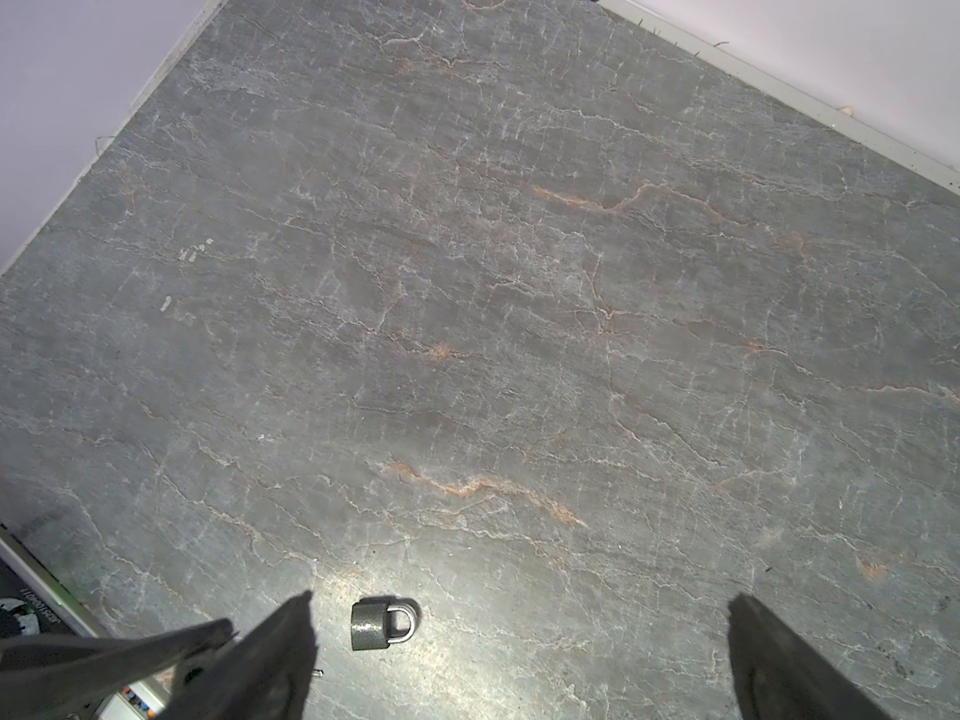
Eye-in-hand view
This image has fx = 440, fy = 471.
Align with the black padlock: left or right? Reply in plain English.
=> I'm going with left.
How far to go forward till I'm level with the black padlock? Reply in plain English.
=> Close to 15.9 centimetres.
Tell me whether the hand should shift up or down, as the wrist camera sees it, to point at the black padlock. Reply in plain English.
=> Camera frame says down.
